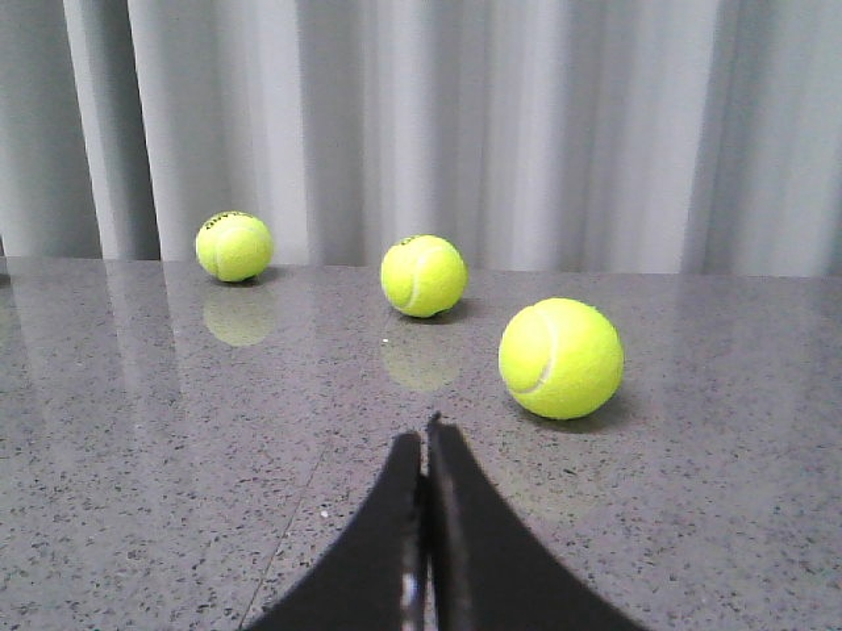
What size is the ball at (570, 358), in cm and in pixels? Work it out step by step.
Real size: about 6.5 cm
Opposite edges: (499, 358), (622, 358)
Size in pixels = 622 - 499 = 123 px
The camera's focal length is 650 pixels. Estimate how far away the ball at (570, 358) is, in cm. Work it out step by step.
Depth = focal length * real size / size in pixels = 650 * 6.5 / 123 = 34.3 cm
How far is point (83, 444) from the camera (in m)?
0.338
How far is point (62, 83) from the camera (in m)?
0.693
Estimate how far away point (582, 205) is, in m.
0.680
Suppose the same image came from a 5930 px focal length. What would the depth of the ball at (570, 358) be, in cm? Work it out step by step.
Depth = focal length * real size / size in pixels = 5930 * 6.5 / 123 = 313.4 cm
